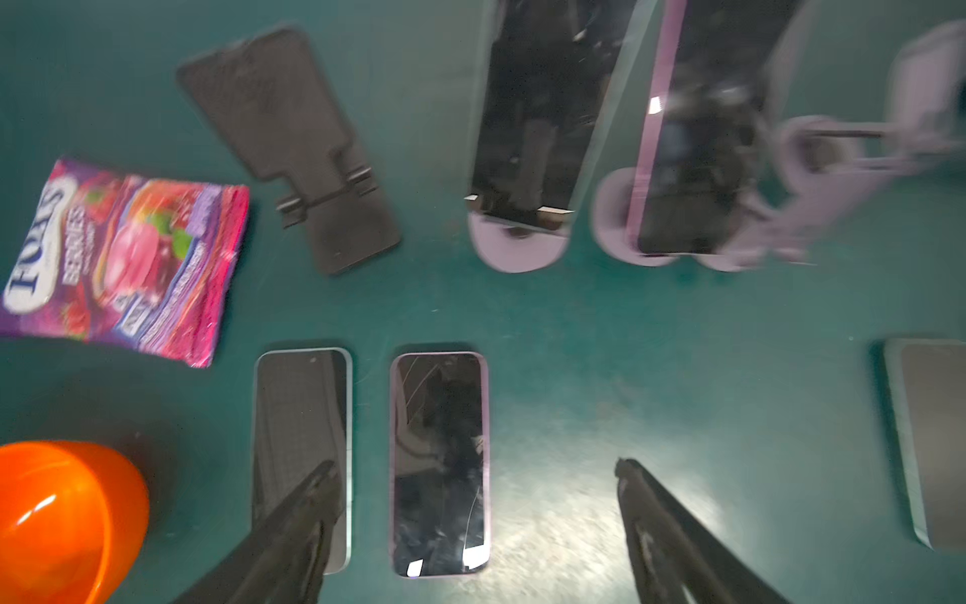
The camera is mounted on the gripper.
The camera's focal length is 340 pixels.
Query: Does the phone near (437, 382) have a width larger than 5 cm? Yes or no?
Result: yes
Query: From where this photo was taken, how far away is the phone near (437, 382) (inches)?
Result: 10 in.
